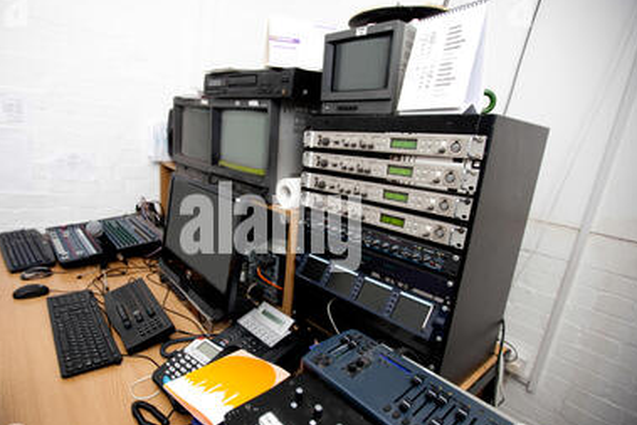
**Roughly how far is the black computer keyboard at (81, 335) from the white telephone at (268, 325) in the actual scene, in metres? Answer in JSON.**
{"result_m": 0.58}

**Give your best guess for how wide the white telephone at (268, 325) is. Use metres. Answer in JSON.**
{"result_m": 0.16}

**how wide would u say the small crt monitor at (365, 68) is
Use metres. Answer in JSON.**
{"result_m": 0.25}

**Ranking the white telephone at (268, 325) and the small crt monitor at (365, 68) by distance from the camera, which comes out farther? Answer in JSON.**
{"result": "white telephone"}

